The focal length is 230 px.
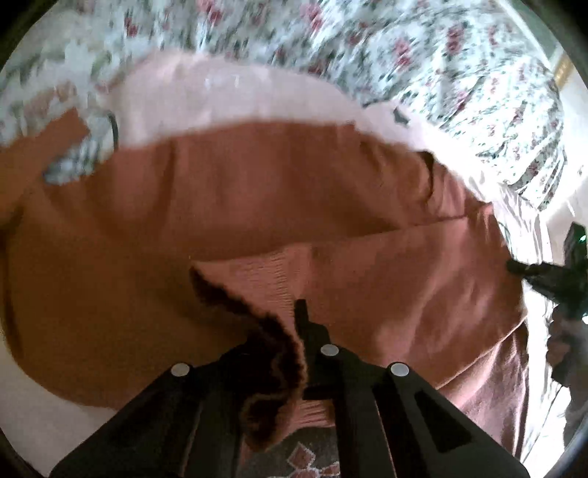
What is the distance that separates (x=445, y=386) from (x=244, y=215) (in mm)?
225

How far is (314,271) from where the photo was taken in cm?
15.1

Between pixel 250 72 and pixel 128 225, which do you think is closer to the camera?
pixel 128 225

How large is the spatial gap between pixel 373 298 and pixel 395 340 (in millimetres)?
38

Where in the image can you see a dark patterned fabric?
(304,456)

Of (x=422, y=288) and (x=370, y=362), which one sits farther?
(x=422, y=288)

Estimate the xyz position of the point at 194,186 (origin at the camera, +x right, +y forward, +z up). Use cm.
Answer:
(-6.7, 14.5, 4.2)

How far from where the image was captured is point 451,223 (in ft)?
0.759

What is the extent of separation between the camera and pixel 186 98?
0.174 metres

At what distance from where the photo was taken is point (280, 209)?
0.532ft

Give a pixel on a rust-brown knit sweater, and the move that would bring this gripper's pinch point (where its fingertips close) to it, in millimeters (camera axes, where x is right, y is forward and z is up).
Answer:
(257, 191), offset (-24, 30, 75)

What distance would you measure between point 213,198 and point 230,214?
0.057 ft

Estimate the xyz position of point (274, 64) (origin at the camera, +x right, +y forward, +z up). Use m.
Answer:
(-0.022, 0.247, 0.262)

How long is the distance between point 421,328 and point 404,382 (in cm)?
12.5

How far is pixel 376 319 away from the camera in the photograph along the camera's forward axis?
14.8 centimetres

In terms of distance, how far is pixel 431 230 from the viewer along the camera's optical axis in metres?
0.210

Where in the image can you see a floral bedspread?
(441,55)

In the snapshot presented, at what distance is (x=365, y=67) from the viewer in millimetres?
244

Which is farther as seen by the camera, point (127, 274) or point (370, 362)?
point (370, 362)

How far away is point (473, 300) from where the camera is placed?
19.6 centimetres

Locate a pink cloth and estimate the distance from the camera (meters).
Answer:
(220, 96), 0.190 meters
